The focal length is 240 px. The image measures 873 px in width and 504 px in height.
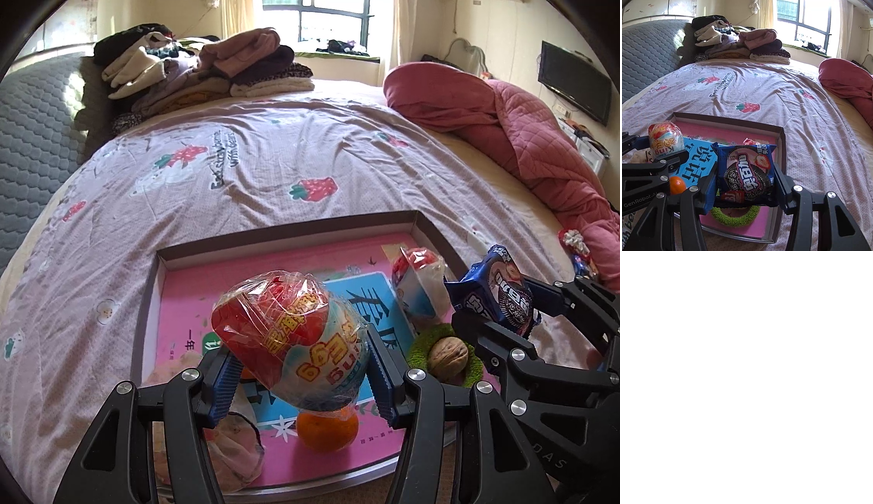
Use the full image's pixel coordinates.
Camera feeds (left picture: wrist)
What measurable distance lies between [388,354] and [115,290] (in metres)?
0.273

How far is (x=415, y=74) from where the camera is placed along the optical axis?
515 millimetres

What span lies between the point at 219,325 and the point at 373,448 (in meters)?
0.138

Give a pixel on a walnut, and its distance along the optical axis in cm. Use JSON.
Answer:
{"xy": [448, 355], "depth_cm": 14.6}

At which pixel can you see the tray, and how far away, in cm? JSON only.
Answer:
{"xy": [287, 233], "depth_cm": 24.3}

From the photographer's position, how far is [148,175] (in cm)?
35.7

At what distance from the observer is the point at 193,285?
8.65 inches

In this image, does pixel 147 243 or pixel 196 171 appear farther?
pixel 196 171

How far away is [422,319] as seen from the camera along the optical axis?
0.176 m

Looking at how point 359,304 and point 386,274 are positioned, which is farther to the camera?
point 386,274

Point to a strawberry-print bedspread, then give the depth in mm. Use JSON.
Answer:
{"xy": [252, 170], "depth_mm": 355}

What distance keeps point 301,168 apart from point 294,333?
333 millimetres

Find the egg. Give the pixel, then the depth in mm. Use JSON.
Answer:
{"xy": [289, 341], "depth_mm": 83}

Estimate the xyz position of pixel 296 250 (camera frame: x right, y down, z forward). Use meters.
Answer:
(-0.011, -0.017, 0.249)

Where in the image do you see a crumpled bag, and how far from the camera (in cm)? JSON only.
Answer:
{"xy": [232, 446], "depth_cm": 11.1}

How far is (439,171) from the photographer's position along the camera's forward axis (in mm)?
387

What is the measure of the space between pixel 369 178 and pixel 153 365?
371 millimetres

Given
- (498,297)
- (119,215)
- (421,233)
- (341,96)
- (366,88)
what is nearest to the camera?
(498,297)

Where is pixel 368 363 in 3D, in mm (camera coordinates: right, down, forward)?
(27, 42, 95)

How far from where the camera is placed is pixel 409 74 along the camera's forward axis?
1.727 feet

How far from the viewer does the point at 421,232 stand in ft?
0.841

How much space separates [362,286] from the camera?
0.726 feet
